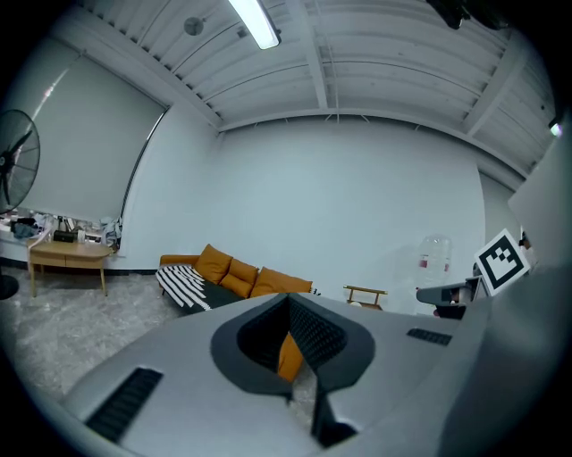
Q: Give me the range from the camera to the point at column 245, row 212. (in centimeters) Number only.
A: 163
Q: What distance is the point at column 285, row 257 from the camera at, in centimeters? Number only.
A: 137
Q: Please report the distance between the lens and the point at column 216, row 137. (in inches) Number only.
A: 81
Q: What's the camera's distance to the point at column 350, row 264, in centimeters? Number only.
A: 116
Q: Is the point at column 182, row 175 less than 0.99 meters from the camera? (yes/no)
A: no
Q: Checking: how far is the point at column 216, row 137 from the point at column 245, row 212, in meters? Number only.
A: 1.75
